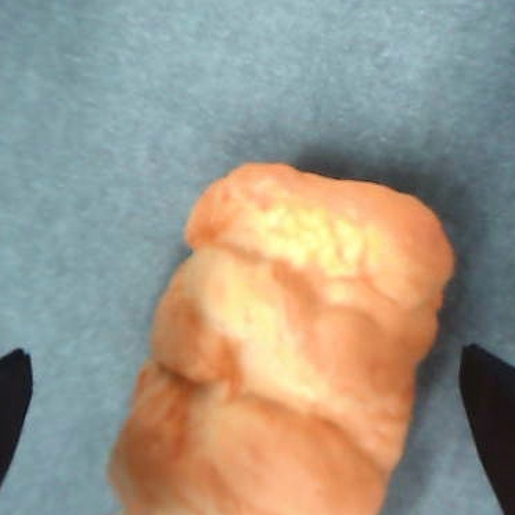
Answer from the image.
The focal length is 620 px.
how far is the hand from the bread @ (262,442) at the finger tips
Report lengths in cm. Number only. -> 1.6
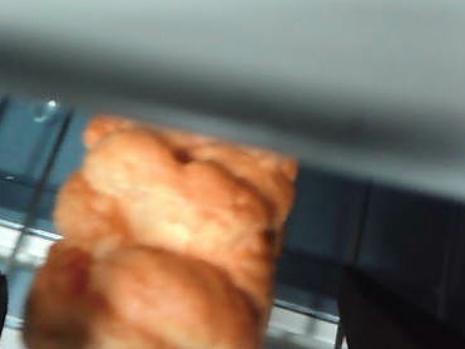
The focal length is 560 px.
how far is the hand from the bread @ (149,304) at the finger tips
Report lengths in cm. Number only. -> 1.6
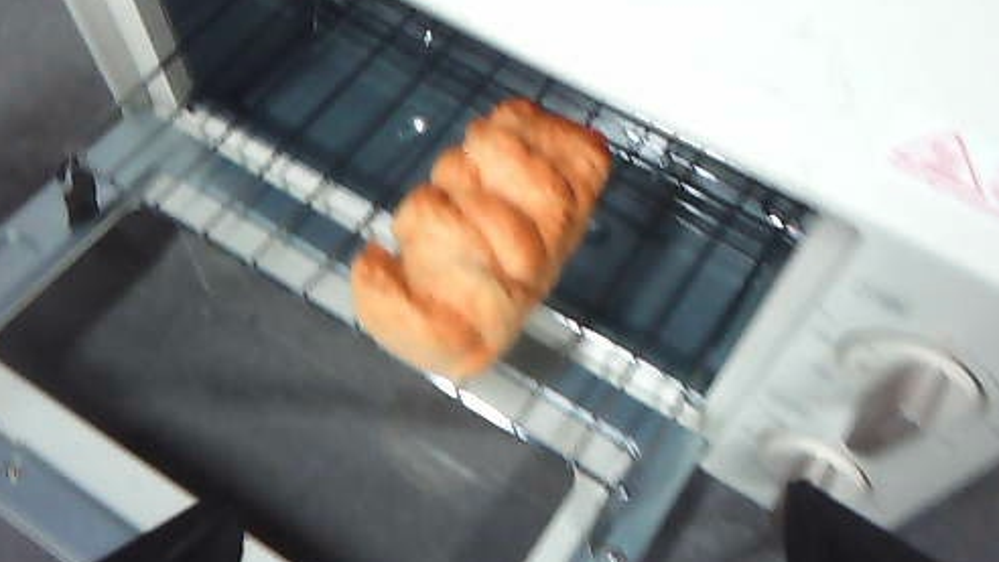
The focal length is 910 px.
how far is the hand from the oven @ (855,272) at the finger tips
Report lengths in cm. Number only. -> 13.4
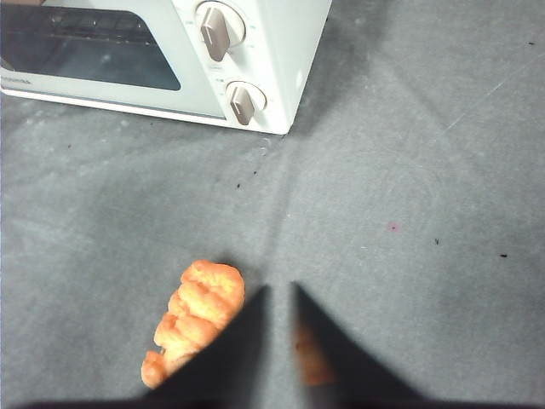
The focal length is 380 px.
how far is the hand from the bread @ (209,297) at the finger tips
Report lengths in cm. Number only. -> 19.4
